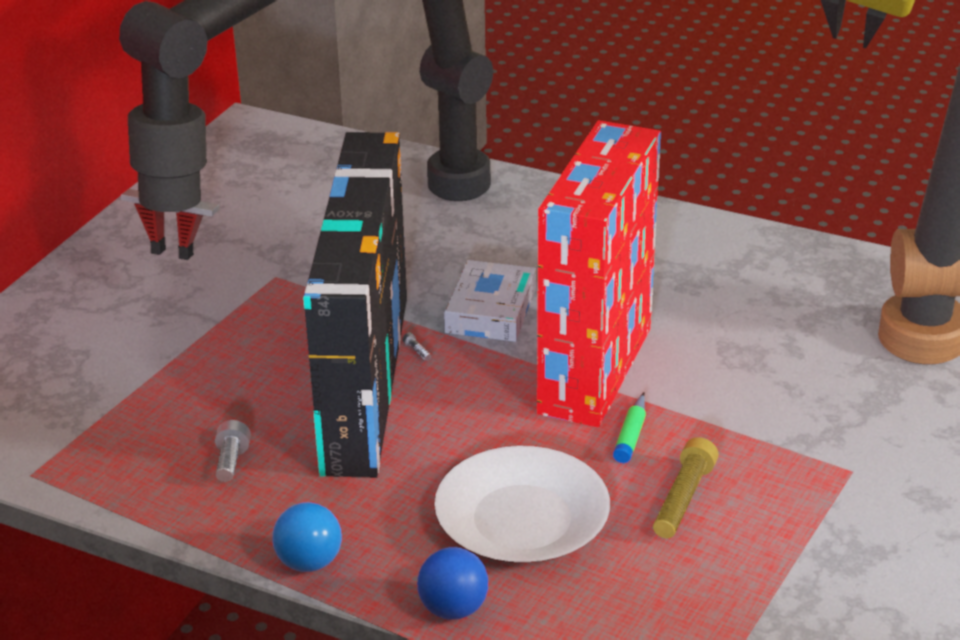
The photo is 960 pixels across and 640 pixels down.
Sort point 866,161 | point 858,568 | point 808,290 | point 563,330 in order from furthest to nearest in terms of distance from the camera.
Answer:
point 866,161 → point 808,290 → point 563,330 → point 858,568

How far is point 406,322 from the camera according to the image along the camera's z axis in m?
1.714

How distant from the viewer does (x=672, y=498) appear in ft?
4.775

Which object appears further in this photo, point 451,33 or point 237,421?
point 451,33

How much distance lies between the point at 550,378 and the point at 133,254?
1.712 feet

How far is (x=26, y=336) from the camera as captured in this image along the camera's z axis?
1.705 metres

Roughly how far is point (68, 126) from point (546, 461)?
0.661 metres

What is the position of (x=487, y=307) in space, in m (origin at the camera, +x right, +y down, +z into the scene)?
(0.007, -0.012, 1.688)

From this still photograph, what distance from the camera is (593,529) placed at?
1431mm

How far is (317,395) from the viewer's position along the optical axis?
146.9 centimetres

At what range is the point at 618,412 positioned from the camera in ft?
5.218

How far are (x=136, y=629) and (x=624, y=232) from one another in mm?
996

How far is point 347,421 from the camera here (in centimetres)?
148.3

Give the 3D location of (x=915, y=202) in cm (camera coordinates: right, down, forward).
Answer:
(79.6, -21.5, 314.3)

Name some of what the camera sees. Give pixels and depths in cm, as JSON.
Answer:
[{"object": "bolt", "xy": [685, 484], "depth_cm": 146.8}, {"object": "marker", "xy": [630, 431], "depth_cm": 154.1}]

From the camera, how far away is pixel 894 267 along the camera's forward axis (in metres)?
1.636

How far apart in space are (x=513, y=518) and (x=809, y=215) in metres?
1.777

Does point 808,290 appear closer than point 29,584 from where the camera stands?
Yes
